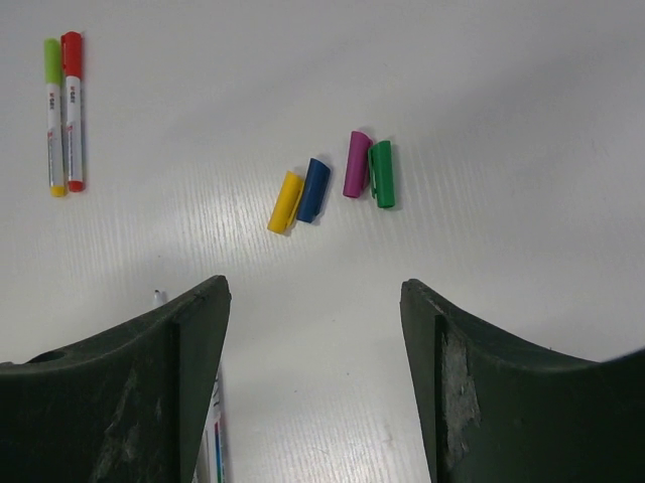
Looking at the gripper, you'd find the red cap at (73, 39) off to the left in this shot.
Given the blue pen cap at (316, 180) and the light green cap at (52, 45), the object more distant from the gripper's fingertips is the light green cap.
